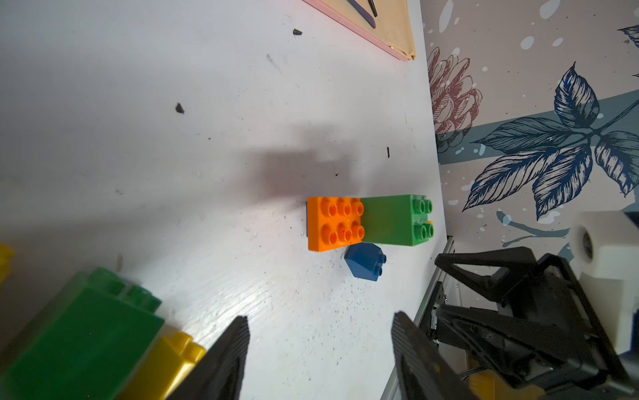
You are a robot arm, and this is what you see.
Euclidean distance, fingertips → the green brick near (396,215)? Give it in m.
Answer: approx 0.089m
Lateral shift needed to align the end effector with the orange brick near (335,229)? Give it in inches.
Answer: Estimate: 0.4in right.
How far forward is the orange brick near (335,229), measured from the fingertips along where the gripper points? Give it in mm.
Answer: Something like 58mm.
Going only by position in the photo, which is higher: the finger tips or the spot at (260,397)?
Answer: In the photo, the finger tips appear higher than the spot at (260,397).
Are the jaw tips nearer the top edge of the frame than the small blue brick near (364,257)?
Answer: No.
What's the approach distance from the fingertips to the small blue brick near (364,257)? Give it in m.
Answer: 0.125m ahead.
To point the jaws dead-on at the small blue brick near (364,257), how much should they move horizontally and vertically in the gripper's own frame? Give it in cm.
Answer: Shift 5.0cm right and 7.7cm down.
